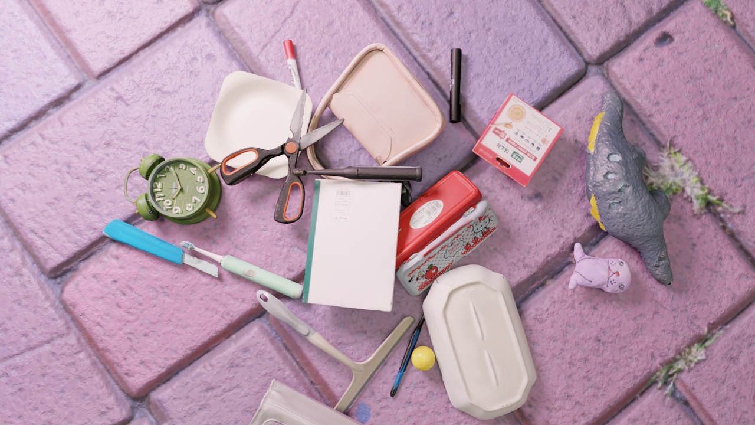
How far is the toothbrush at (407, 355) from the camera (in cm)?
93.1
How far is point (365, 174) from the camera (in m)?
0.874
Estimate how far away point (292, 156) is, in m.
0.894
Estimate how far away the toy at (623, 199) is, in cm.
92.9
